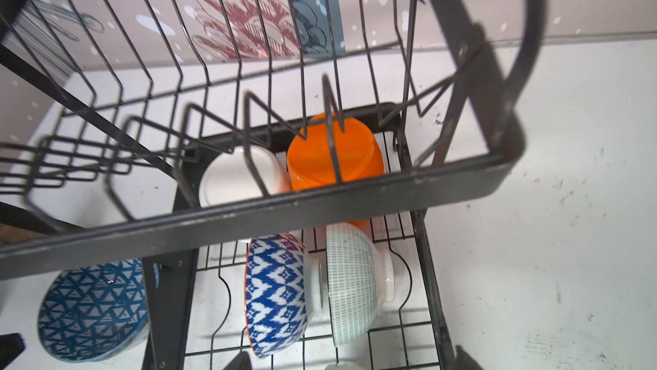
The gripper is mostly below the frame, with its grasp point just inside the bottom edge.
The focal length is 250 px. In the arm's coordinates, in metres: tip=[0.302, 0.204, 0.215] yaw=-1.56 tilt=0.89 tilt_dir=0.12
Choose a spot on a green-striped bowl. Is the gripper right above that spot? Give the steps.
Green-striped bowl: at (351, 282)
Spot straight below the gripper: (374, 346)
Error right in the image ~ -0.012 m
Error up in the image ~ 0.046 m
Image right, in the arm's axes = (cos(yaw), sin(yaw)) = (cos(-1.56), sin(-1.56)) = (0.011, -1.000)
Image up, in the arm's axes = (-sin(yaw), cos(yaw)) = (1.000, 0.011)
Move = error right * image right + error up * image up = -0.012 * (0.011, -1.000) + 0.046 * (1.000, 0.011) = (0.046, 0.013) m
New position = tip + move = (0.302, 0.204) + (0.046, 0.013) = (0.348, 0.217) m
Length of the move = sqrt(0.046**2 + 0.013**2) = 0.048 m
Lined up (within 0.02 m)? 0.048 >= 0.02, so no
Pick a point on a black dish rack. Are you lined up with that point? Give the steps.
Black dish rack: at (267, 216)
Spot straight below the gripper: (374, 346)
Error right in the image ~ -0.020 m
Error up in the image ~ 0.040 m
Image right, in the arm's axes = (cos(yaw), sin(yaw)) = (cos(-1.56), sin(-1.56)) = (0.011, -1.000)
Image up, in the arm's axes = (-sin(yaw), cos(yaw)) = (1.000, 0.011)
Move = error right * image right + error up * image up = -0.020 * (0.011, -1.000) + 0.040 * (1.000, 0.011) = (0.040, 0.020) m
New position = tip + move = (0.302, 0.204) + (0.040, 0.020) = (0.342, 0.224) m
Length of the move = sqrt(0.040**2 + 0.020**2) = 0.045 m
Lined up (within 0.02 m)? 0.045 >= 0.02, so no
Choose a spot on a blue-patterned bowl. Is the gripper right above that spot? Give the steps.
Blue-patterned bowl: at (275, 295)
Spot straight below the gripper: (374, 346)
Error right in the image ~ -0.073 m
Error up in the image ~ 0.039 m
Image right, in the arm's axes = (cos(yaw), sin(yaw)) = (cos(-1.56), sin(-1.56)) = (0.011, -1.000)
Image up, in the arm's axes = (-sin(yaw), cos(yaw)) = (1.000, 0.011)
Move = error right * image right + error up * image up = -0.073 * (0.011, -1.000) + 0.039 * (1.000, 0.011) = (0.038, 0.073) m
New position = tip + move = (0.302, 0.204) + (0.038, 0.073) = (0.340, 0.277) m
Length of the move = sqrt(0.038**2 + 0.073**2) = 0.082 m
Lined up (within 0.02 m)? 0.082 >= 0.02, so no
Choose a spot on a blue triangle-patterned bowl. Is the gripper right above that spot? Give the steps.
Blue triangle-patterned bowl: at (92, 310)
Spot straight below the gripper: (374, 346)
Error right in the image ~ -0.331 m
Error up in the image ~ 0.040 m
Image right, in the arm's axes = (cos(yaw), sin(yaw)) = (cos(-1.56), sin(-1.56)) = (0.011, -1.000)
Image up, in the arm's axes = (-sin(yaw), cos(yaw)) = (1.000, 0.011)
Move = error right * image right + error up * image up = -0.331 * (0.011, -1.000) + 0.040 * (1.000, 0.011) = (0.036, 0.331) m
New position = tip + move = (0.302, 0.204) + (0.036, 0.331) = (0.338, 0.535) m
Length of the move = sqrt(0.036**2 + 0.331**2) = 0.333 m
Lined up (within 0.02 m)? 0.333 >= 0.02, so no
